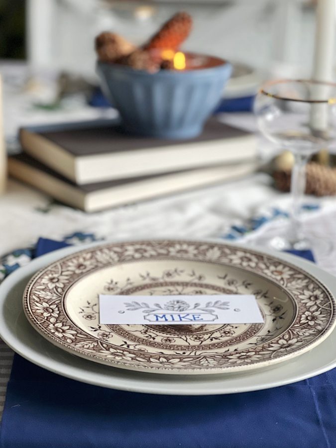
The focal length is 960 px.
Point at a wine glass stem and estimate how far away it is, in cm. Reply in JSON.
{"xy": [297, 195], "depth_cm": 82.1}
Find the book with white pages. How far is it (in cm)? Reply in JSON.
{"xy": [131, 151], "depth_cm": 89.9}
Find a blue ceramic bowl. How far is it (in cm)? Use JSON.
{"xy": [165, 97], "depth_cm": 91.6}
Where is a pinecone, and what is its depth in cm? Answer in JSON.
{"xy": [171, 33], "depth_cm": 93.5}
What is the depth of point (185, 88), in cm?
91.3
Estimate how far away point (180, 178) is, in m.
0.936
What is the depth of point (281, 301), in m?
0.664
